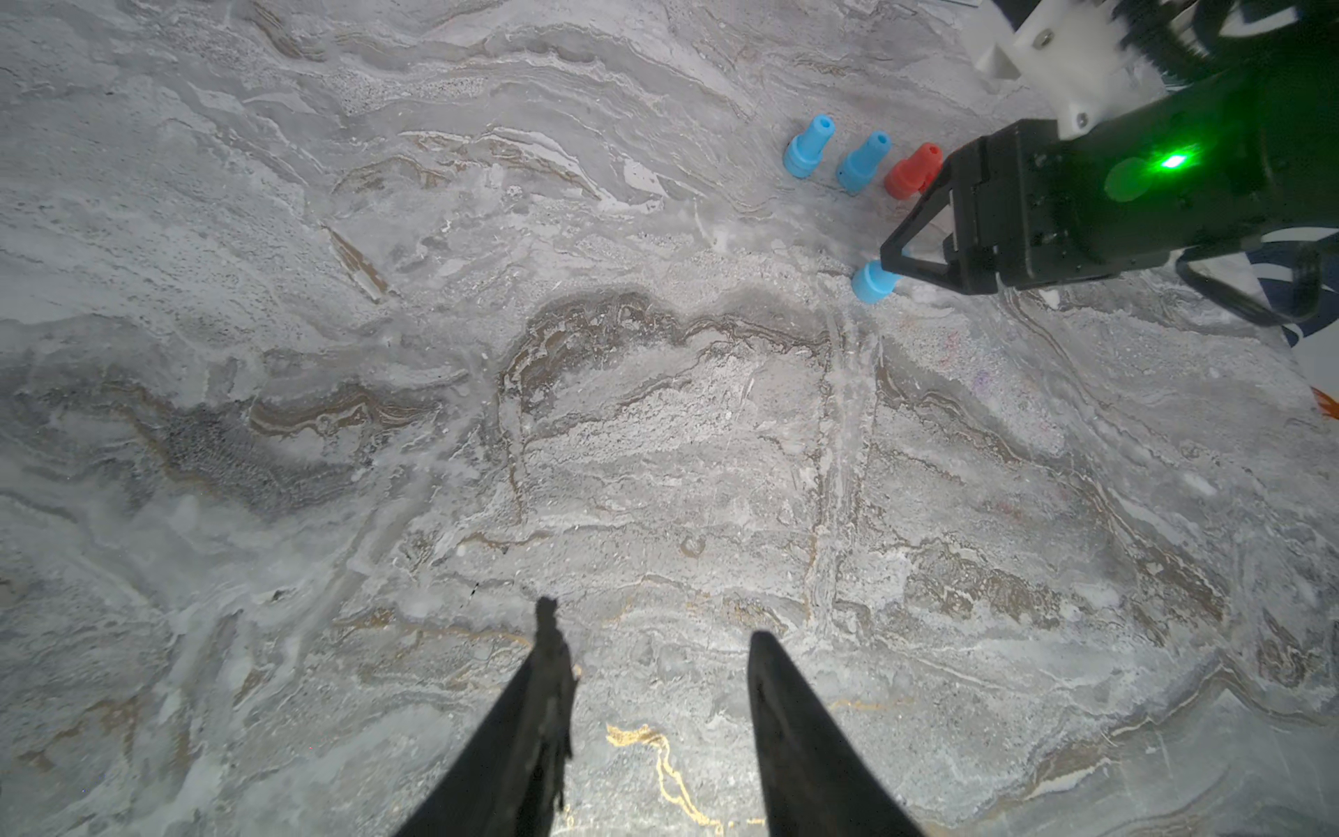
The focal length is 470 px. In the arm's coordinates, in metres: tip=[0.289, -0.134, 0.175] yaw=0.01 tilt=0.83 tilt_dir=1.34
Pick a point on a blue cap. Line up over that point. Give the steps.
Blue cap: pixel (802, 158)
Spot straight below the gripper: (580, 603)
Gap right in the picture ≈ 0.149 m
Gap up in the picture ≈ 0.288 m
Picture right, in the arm's axes = (cos(yaw), sin(yaw)) = (cos(0.01), sin(0.01)) = (1.000, 0.010)
Picture up, in the arm's axes = (-sin(yaw), cos(yaw)) = (-0.010, 1.000)
Move = gap right * picture right + gap up * picture up = 0.149 * (1.000, 0.010) + 0.288 * (-0.010, 1.000) = (0.146, 0.289) m
Goal = tip + move = (0.289, -0.134) + (0.146, 0.289) = (0.435, 0.155) m
Distance to move = sqrt(0.146^2 + 0.289^2) = 0.324 m
Lined up to begin with (within 0.02 m)? 0.324 >= 0.02, so no
